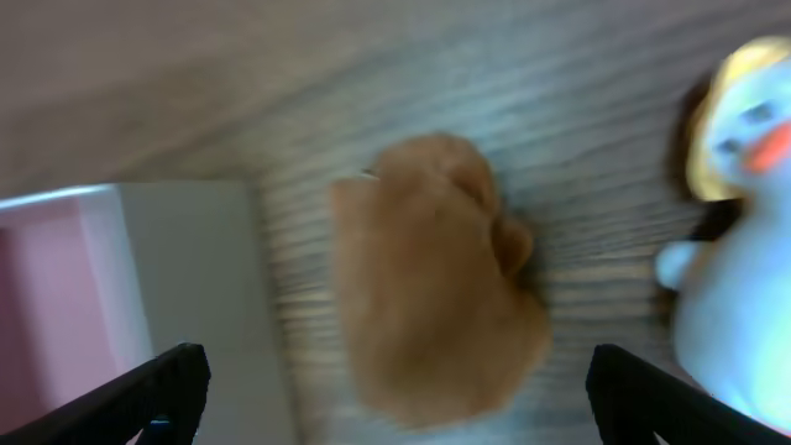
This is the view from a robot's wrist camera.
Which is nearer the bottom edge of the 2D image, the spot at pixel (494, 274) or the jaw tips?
The jaw tips
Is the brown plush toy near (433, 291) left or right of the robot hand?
Right
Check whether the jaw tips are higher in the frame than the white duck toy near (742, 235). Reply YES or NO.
NO
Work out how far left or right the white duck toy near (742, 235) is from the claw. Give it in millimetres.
Right: 116 millimetres
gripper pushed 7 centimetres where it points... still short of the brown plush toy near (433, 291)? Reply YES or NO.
NO
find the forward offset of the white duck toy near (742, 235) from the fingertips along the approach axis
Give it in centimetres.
4.7 centimetres
